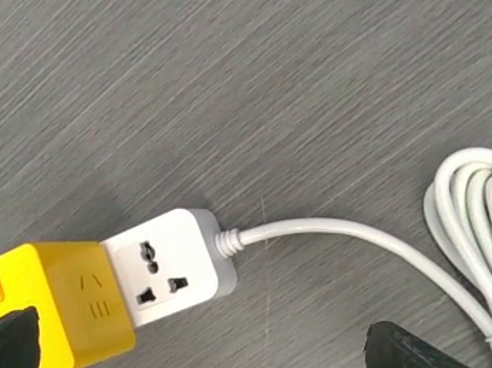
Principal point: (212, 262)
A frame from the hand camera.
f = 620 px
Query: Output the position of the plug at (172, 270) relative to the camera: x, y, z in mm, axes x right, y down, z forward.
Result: (-20, 4, 312)
